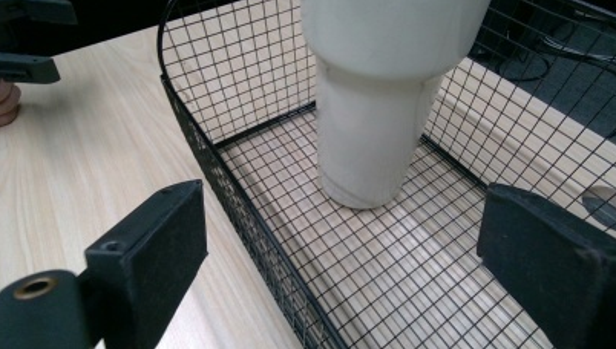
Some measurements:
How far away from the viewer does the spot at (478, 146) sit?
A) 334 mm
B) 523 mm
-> A) 334 mm
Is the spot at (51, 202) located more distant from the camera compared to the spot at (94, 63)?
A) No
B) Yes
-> A) No
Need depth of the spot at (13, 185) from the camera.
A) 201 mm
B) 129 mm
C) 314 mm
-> C) 314 mm
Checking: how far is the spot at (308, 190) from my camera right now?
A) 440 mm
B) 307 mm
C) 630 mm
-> B) 307 mm
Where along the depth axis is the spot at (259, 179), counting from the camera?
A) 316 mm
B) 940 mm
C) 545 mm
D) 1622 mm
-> A) 316 mm
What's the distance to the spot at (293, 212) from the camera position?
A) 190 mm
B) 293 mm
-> B) 293 mm
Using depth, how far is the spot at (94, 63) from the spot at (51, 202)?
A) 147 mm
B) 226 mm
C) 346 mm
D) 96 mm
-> B) 226 mm
